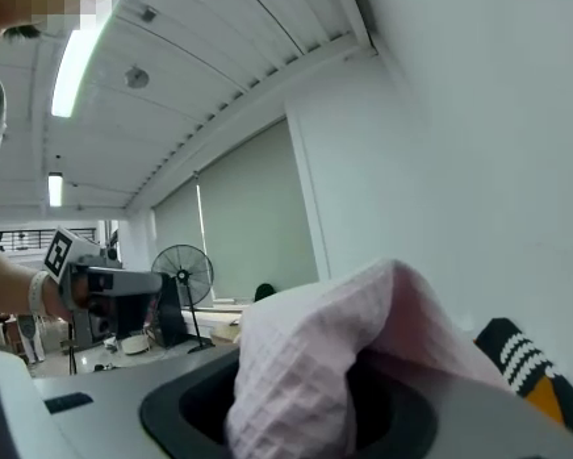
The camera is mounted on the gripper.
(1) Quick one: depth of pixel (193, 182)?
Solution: I'd say 283.1 centimeters.
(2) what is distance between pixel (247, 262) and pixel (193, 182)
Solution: It comes to 155.7 centimeters.
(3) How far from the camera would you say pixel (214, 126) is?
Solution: 222.9 centimeters, roughly.
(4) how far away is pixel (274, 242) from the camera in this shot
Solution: Roughly 208.4 centimeters.
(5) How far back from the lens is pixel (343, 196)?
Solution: 152.2 centimeters.
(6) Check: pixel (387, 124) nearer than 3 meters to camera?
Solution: Yes
